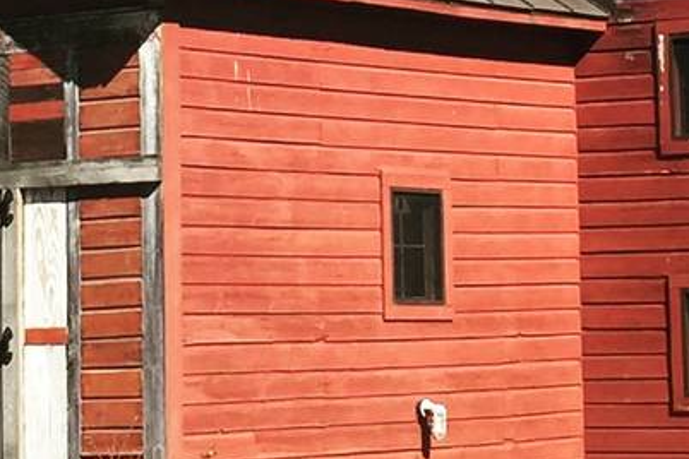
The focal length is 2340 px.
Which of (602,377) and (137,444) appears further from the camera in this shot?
(602,377)

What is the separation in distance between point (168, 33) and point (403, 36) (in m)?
2.20

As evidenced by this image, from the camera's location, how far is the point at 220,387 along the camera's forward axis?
14.4 m

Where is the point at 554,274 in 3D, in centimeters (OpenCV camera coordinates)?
(153, 33, 1710)

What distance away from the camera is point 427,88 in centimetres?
1603

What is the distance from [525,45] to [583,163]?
3.48ft

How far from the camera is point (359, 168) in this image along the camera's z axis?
15513 mm

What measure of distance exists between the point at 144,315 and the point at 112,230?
575 mm

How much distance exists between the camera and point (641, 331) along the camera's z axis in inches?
674

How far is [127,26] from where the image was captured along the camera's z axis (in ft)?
46.6

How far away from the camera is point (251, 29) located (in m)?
14.8

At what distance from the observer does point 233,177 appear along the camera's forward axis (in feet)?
48.0

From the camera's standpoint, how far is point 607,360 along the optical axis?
17206mm

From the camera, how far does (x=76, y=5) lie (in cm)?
1442

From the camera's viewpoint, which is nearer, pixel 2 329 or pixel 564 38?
pixel 2 329

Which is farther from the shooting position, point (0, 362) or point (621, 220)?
point (621, 220)

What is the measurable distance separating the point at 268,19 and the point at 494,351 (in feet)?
10.3

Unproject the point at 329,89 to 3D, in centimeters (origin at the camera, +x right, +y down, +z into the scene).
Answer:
(-10, -91, 1530)

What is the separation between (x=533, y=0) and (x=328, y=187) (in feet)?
7.60

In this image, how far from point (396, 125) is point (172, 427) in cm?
288

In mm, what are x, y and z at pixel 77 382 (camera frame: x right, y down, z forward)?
(-1620, 931, 14330)
